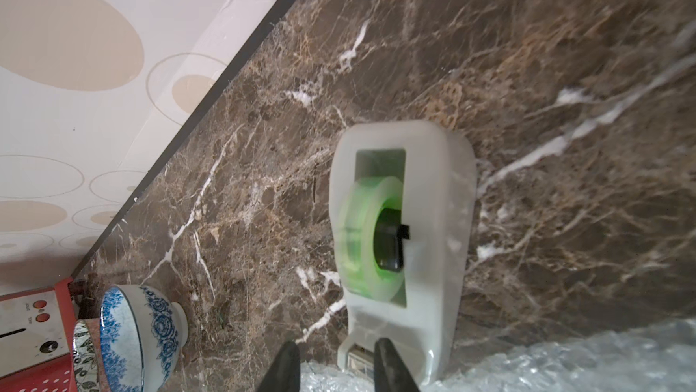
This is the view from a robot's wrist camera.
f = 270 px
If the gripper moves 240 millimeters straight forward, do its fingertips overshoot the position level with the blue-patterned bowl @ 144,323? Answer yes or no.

Yes

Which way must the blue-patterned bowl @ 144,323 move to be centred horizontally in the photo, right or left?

right

